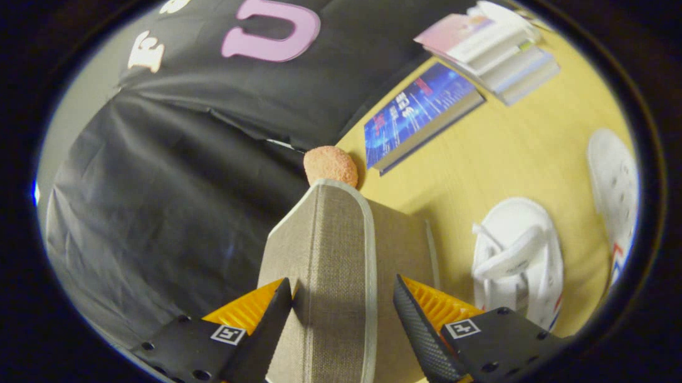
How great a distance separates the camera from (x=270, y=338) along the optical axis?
0.08 m

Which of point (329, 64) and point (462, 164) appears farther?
point (329, 64)

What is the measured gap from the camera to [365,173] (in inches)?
18.54

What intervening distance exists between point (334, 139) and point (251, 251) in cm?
58.4

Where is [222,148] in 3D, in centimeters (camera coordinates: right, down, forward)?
(-46.7, -20.0, 70.1)

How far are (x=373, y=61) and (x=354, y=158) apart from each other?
38.1cm

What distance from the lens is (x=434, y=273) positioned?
21.5 centimetres

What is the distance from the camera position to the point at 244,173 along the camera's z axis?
28.39 inches

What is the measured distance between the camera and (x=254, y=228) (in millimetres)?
644

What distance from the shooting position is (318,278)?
0.13m

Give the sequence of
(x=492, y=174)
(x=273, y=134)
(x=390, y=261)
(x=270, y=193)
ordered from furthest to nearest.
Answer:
(x=273, y=134), (x=270, y=193), (x=492, y=174), (x=390, y=261)

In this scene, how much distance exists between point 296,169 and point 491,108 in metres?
0.74

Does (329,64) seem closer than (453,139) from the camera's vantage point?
No

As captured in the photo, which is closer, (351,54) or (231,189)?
(351,54)

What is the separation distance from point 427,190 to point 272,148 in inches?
28.31

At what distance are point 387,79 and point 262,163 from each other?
0.59 metres

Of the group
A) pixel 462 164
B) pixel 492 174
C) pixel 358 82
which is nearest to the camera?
pixel 492 174

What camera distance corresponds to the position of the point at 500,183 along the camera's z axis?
0.19 metres

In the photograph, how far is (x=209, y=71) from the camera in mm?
534

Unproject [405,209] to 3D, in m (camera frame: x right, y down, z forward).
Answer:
(0.105, 0.033, 0.321)

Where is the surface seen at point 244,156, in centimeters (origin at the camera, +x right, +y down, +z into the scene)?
(-37.8, -16.1, 73.9)

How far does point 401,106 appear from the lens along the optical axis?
0.38 meters

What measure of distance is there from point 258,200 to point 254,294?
646 mm
